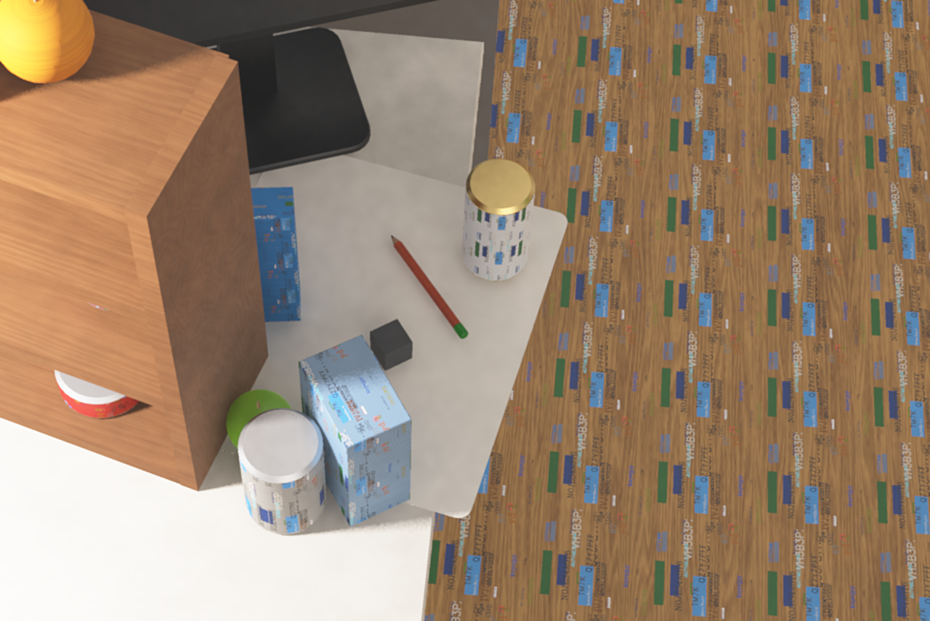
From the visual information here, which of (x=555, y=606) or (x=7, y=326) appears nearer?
(x=7, y=326)

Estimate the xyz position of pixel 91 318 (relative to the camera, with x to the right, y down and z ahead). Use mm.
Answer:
(-327, 7, 1658)

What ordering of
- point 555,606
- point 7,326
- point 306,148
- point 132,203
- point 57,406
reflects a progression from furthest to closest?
point 555,606 → point 306,148 → point 57,406 → point 7,326 → point 132,203

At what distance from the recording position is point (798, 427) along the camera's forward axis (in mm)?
2891

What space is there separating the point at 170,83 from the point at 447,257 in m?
0.511

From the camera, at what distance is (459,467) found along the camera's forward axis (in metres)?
1.769

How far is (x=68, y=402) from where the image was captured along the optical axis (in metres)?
1.756

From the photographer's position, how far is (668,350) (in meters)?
2.958

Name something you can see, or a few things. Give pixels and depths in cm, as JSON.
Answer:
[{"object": "can", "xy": [282, 470], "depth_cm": 163.8}, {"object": "box", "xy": [358, 429], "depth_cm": 161.4}]

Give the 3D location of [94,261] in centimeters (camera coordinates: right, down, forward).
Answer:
(-29.8, -3.9, 152.3)

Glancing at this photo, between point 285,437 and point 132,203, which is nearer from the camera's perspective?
point 132,203

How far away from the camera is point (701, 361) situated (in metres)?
2.949

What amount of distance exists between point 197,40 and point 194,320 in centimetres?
41.0

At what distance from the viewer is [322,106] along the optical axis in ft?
6.499

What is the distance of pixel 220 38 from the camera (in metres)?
1.878

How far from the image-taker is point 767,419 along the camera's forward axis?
2.896m

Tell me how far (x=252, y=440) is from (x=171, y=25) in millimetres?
444

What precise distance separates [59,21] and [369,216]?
577 mm
